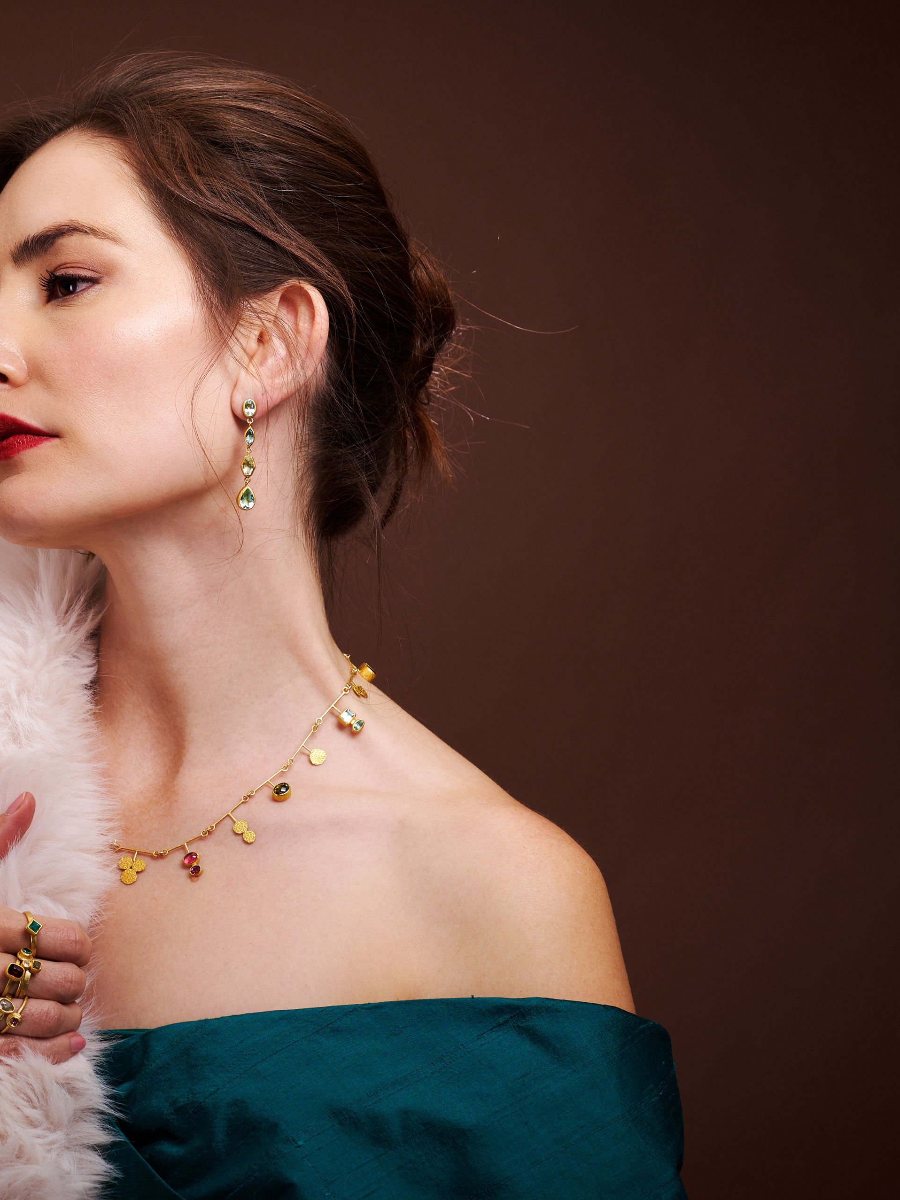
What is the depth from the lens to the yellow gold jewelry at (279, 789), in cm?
139.5
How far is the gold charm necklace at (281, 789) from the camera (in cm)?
139.5
